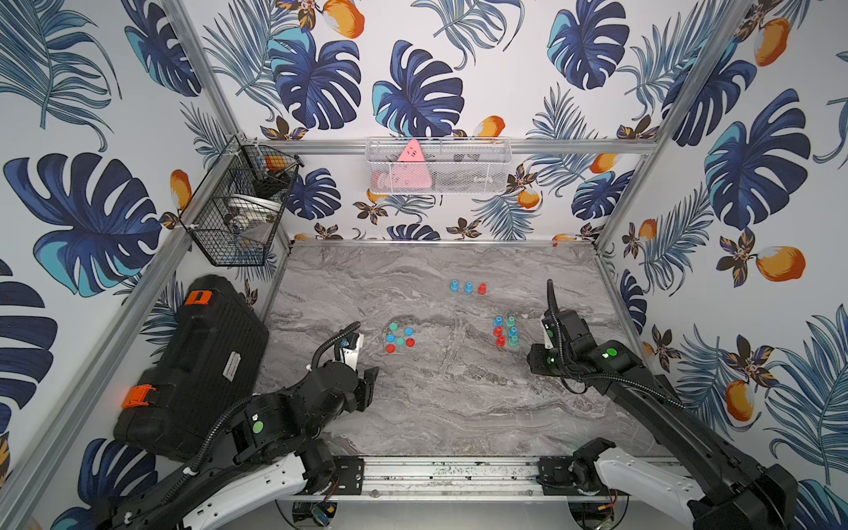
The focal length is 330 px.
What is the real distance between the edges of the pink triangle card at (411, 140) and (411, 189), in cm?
13.2
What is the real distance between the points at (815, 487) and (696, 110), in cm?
82.8
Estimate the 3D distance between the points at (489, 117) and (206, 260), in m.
0.81
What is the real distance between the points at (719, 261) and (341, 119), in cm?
100.2
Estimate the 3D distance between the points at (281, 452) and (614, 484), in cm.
59.6
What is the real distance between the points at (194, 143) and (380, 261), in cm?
62.1
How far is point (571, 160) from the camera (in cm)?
101.1
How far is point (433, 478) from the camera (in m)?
0.77
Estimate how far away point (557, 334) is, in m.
0.62
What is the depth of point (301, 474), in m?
0.63
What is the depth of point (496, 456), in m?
0.80
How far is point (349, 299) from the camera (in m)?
1.08
